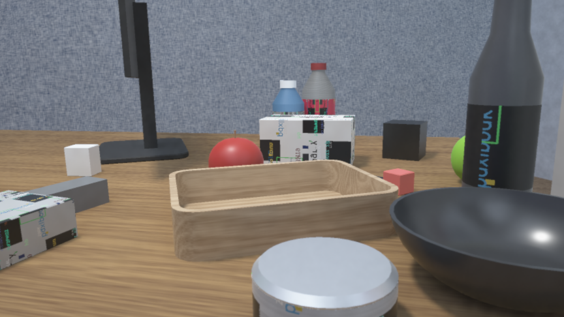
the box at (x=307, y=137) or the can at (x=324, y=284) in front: The can
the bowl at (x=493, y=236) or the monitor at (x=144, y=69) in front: The bowl
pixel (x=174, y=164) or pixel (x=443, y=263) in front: Pixel (x=443, y=263)
